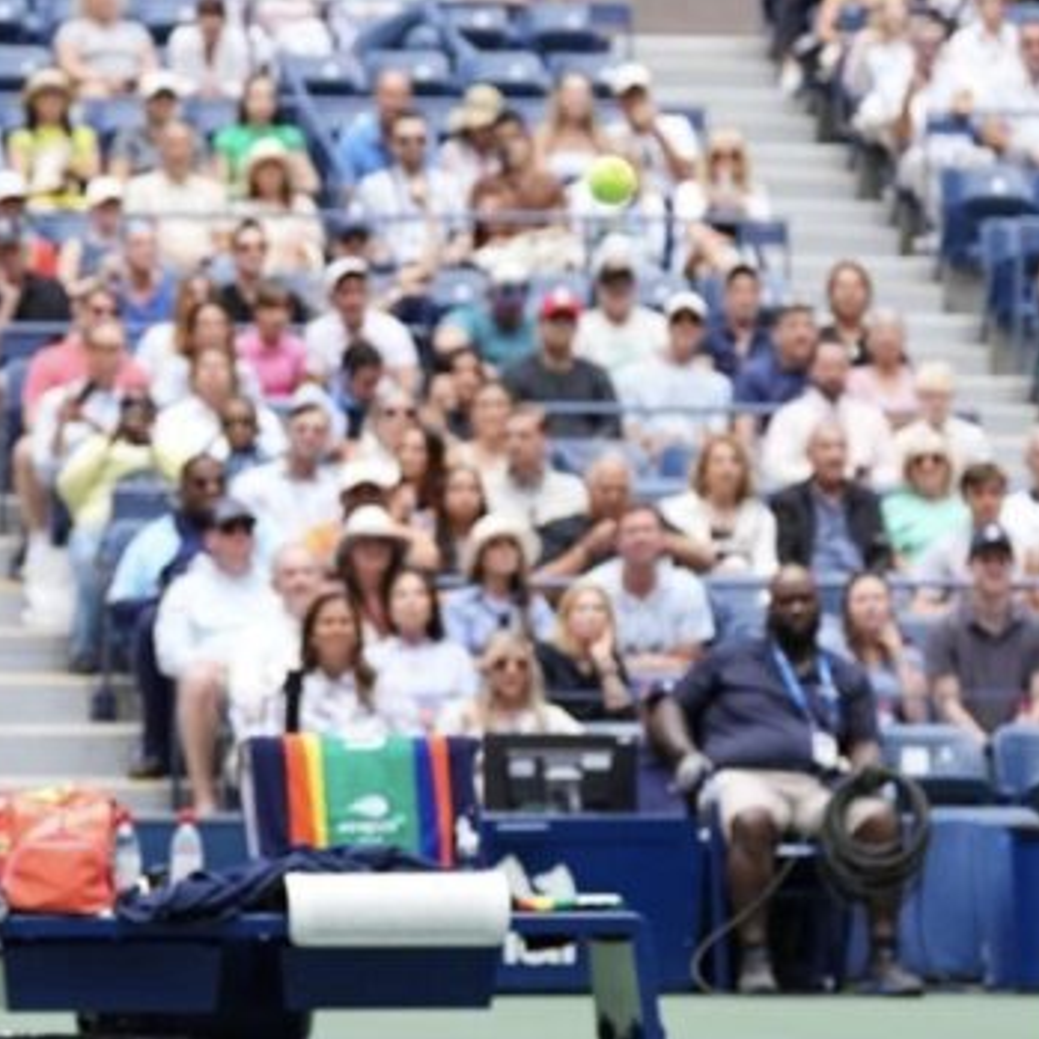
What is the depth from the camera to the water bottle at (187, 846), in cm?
1278.1
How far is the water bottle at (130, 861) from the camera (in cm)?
1237.5
